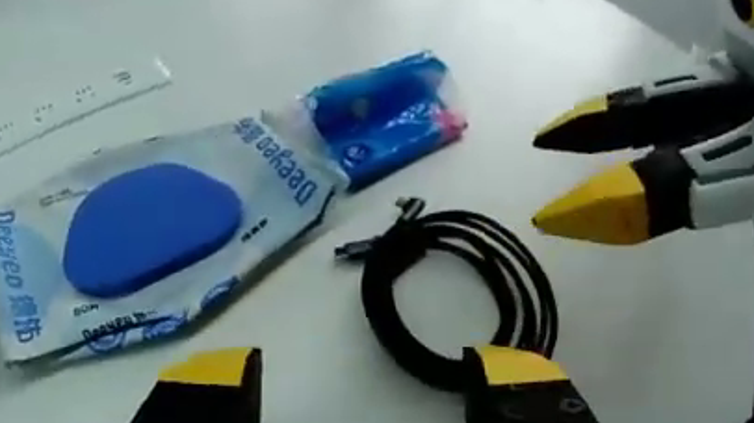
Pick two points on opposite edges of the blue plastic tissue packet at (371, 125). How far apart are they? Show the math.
Real size ≈ 7.6 cm
Opposite edges: (347, 75), (393, 170)
Size in the image = √((393 − 347)² + (170 − 75)²) = 106 px
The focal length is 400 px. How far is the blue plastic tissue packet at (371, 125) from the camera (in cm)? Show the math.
Depth = focal length × real size / size in the image = 400 × 7.6 / 106 = 28.7 cm
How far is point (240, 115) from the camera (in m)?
0.30
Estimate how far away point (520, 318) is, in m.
0.21
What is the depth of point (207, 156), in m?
0.25
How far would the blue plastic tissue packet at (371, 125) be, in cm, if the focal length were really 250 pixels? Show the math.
Depth = focal length × real size / size in the image = 250 × 7.6 / 106 = 17.9 cm
